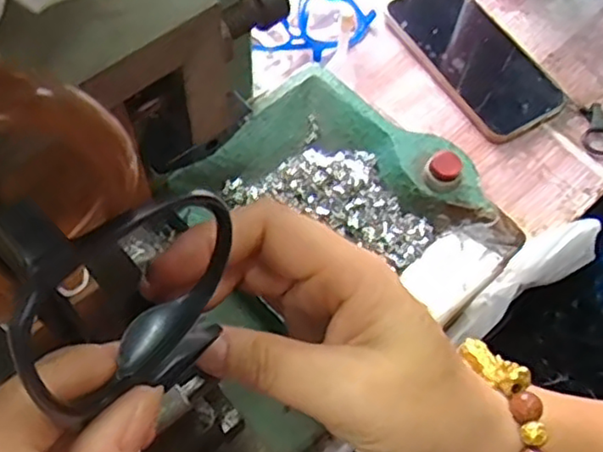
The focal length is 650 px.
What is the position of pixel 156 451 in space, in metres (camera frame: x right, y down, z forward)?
(-0.064, 0.099, 0.281)

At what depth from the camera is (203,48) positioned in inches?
5.71

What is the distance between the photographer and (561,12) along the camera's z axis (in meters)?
0.590

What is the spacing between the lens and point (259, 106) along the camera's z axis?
1.436 ft

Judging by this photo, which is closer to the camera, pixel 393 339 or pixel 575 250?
pixel 393 339

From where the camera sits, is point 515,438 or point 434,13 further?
point 434,13

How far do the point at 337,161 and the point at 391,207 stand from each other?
0.047 meters

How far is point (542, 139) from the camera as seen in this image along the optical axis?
1.713 ft

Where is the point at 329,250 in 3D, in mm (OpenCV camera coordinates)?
(9, 9, 229)

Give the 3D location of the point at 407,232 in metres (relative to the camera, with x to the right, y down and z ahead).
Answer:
(0.065, 0.005, 0.406)

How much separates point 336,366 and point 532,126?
1.224ft

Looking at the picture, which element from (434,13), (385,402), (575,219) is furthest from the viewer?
(434,13)

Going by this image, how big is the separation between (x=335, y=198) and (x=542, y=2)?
321 mm

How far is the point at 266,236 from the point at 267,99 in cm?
23.0

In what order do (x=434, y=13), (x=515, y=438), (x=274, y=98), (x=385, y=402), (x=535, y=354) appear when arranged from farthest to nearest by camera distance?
(x=535, y=354) → (x=434, y=13) → (x=274, y=98) → (x=515, y=438) → (x=385, y=402)

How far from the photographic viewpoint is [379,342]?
0.222 m

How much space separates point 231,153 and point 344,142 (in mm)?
76

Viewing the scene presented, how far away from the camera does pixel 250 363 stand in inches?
8.73

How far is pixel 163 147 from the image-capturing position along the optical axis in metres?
0.352

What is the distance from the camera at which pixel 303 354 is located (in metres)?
0.222

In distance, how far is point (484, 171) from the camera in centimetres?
51.1

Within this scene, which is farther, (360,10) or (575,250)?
(360,10)

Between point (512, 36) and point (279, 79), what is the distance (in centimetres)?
20.5
